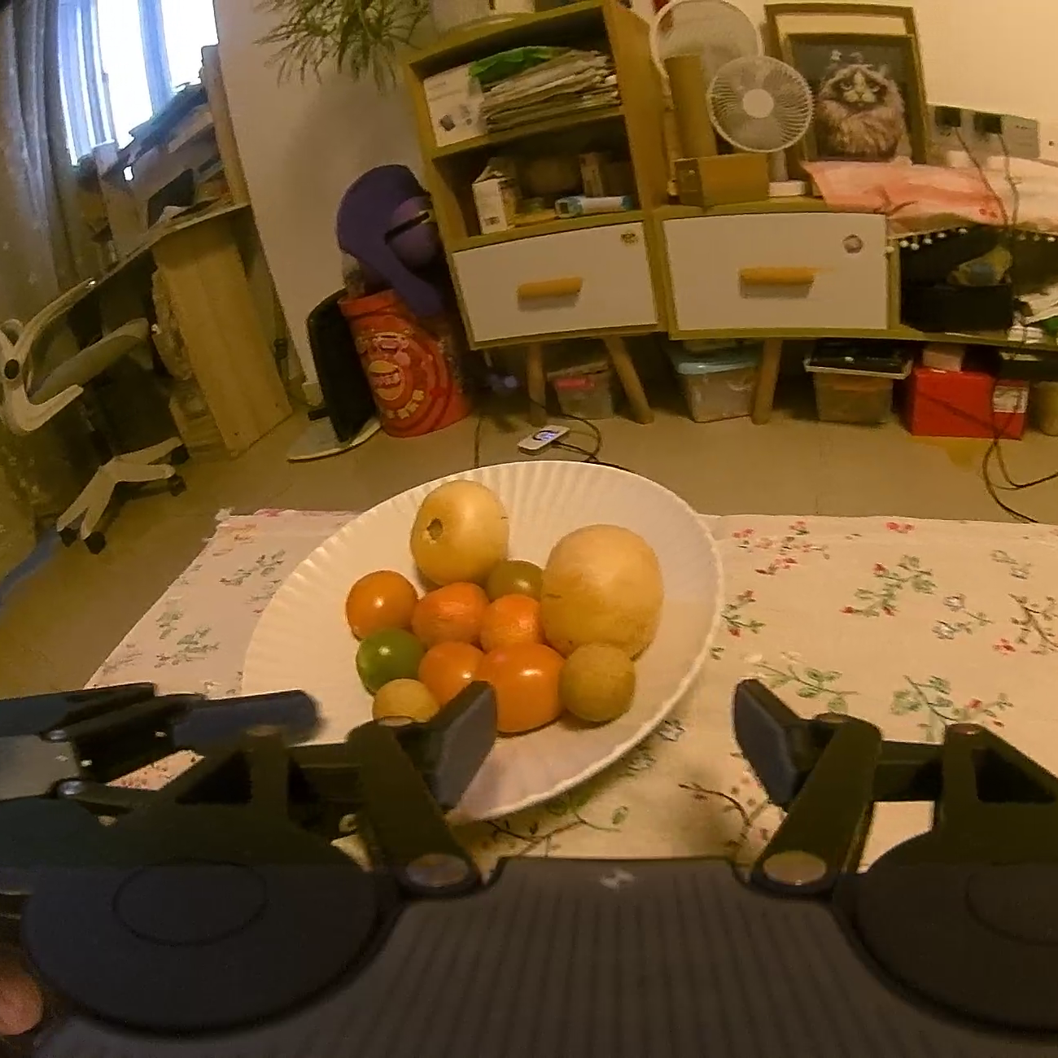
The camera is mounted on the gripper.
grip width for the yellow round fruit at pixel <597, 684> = 0.025 meters
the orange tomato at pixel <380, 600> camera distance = 0.257 meters
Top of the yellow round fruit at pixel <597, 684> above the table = 0.046 meters
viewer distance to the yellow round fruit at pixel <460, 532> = 0.268 meters
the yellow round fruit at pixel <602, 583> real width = 0.042 meters
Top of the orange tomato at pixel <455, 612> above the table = 0.032 meters
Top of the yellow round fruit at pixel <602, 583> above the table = 0.064 meters
